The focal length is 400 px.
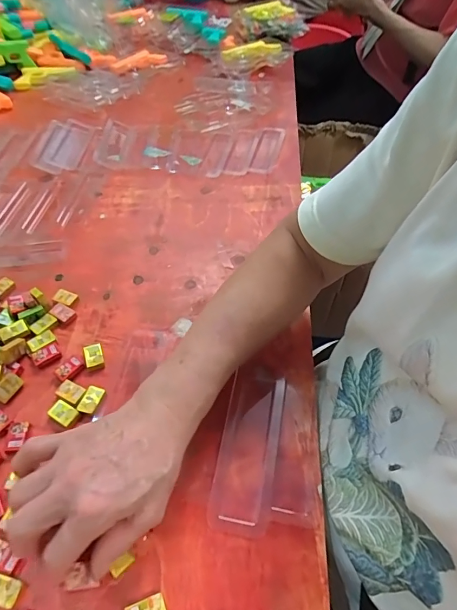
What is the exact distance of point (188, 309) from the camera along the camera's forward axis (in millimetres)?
449

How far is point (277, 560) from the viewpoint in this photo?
29.7 cm

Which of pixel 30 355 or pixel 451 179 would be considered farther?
pixel 30 355

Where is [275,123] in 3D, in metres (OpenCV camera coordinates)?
(0.083, -0.319, 0.710)

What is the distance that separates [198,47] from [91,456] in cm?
89.7

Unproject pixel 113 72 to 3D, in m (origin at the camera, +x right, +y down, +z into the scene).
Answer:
(-0.229, -0.464, 0.806)

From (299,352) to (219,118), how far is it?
0.494 meters

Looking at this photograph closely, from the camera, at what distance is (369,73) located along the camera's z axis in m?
1.046

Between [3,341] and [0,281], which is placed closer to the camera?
[3,341]

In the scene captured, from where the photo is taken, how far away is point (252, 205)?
566mm

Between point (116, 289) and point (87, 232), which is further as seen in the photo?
point (87, 232)

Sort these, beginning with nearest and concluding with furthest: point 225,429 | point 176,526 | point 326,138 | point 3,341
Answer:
point 176,526, point 225,429, point 3,341, point 326,138

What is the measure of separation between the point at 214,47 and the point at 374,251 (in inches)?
29.48

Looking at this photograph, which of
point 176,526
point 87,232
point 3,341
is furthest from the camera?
point 87,232

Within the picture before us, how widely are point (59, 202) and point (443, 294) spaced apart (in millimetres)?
509

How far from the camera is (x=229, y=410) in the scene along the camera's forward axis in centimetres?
36.3

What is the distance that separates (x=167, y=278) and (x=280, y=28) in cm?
77.4

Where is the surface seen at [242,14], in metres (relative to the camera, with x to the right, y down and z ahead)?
(0.033, -0.670, 0.930)

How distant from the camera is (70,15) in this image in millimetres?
904

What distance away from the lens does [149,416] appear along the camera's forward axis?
0.293 m

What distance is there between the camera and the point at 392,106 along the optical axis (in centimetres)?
101.5

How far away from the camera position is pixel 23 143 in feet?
2.157

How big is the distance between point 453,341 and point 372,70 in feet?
3.456
